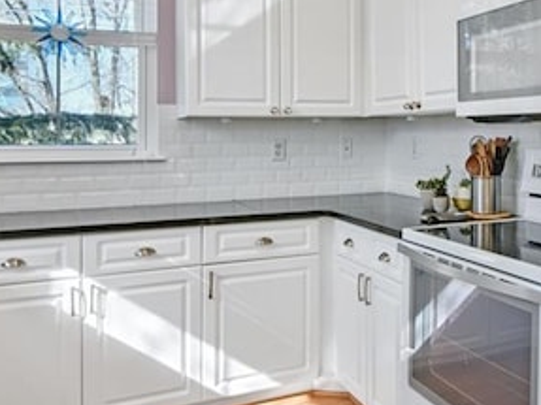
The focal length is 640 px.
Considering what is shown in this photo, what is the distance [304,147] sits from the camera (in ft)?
11.5

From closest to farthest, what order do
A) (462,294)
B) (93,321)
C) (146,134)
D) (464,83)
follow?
(462,294), (464,83), (93,321), (146,134)

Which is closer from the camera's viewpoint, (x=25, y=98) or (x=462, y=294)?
(x=462, y=294)

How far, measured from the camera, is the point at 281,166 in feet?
11.4

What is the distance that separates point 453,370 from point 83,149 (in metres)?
2.04

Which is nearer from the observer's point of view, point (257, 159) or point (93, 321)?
point (93, 321)

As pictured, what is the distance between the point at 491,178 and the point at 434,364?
827 millimetres

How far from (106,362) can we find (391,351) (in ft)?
3.77

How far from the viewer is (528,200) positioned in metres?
2.35

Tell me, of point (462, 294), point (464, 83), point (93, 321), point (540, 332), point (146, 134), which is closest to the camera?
point (540, 332)

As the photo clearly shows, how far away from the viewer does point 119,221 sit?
2.75 metres

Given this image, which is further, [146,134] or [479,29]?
[146,134]

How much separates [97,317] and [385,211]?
1.26 m

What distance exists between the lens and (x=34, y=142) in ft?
10.4

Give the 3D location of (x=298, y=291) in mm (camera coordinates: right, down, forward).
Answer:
(142, 404, 2999)

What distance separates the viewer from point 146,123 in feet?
10.8

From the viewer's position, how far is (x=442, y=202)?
8.80ft

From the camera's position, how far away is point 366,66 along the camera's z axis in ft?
10.5

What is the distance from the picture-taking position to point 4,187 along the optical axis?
3.10m

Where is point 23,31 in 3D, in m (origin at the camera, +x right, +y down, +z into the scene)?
(-1.11, -0.79, 3.13)

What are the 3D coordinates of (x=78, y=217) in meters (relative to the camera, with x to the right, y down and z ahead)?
(-0.78, 0.06, 2.88)

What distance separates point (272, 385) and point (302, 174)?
1.12 meters

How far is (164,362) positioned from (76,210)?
0.83 m
